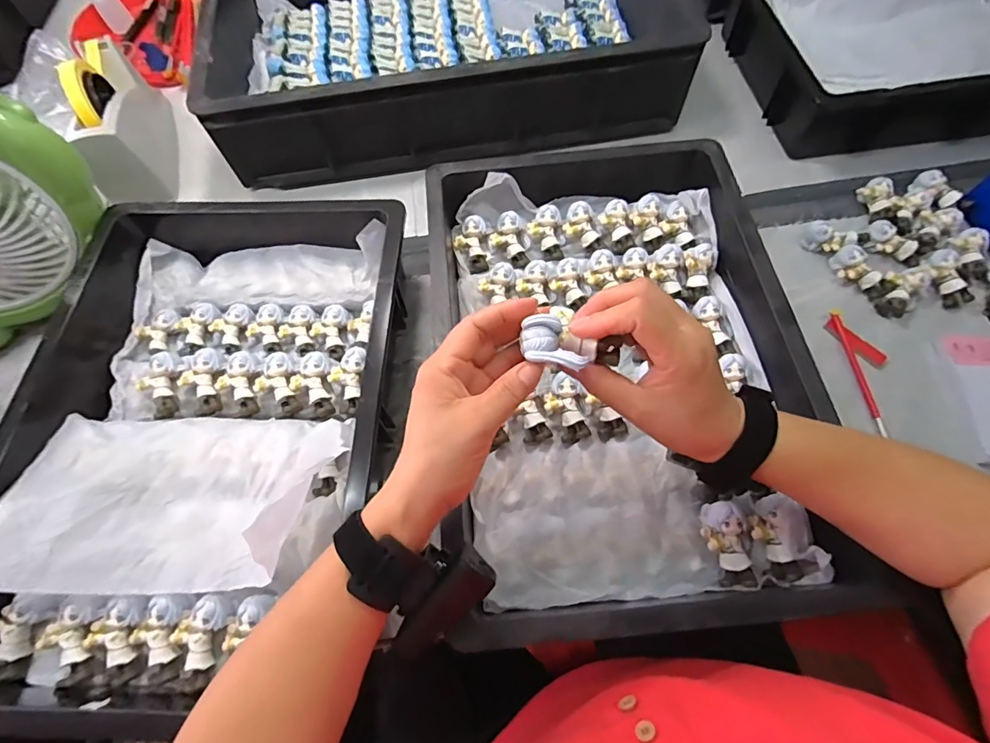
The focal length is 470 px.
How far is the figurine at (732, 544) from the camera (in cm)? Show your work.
Opposite edges: (720, 499), (735, 589)
True size ≈ 7.3 cm
Apparent size = √((735 - 720)² + (589 - 499)²) = 91 px
Distance from the camera = focal length · true size / apparent size = 470 · 7.3 / 91 = 37.7 cm
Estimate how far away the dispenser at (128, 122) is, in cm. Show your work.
Opposite edges: (109, 42), (110, 201)
True size ≈ 20.4 cm
Apparent size = √((110 - 109)² + (201 - 42)²) = 159 px
Distance from the camera = focal length · true size / apparent size = 470 · 20.4 / 159 = 60.3 cm
